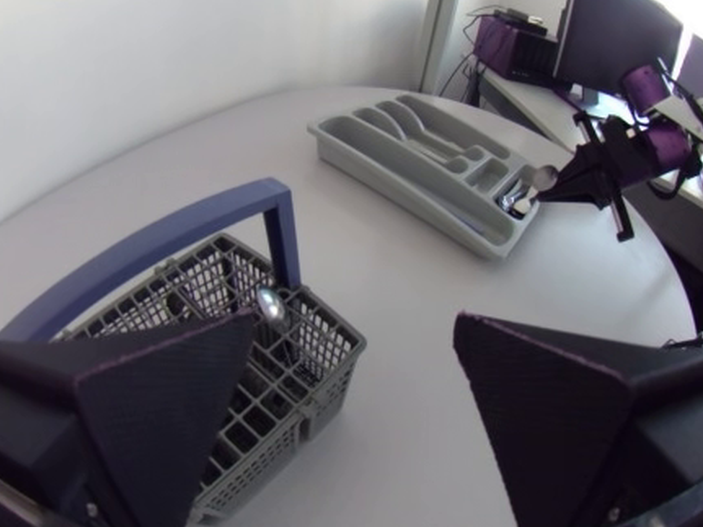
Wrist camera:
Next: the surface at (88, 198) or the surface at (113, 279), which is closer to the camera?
The surface at (113, 279), I think.
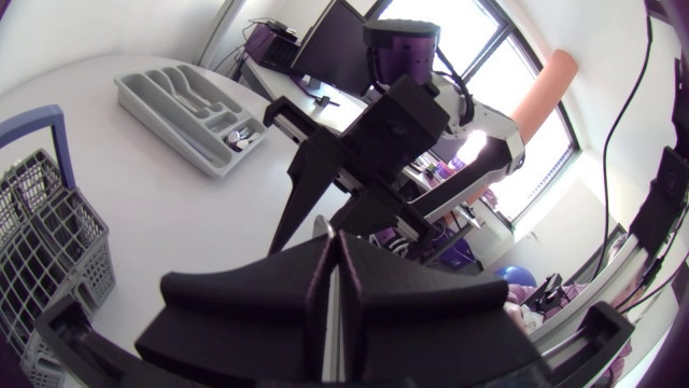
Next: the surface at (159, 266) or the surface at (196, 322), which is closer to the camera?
The surface at (196, 322), I think.
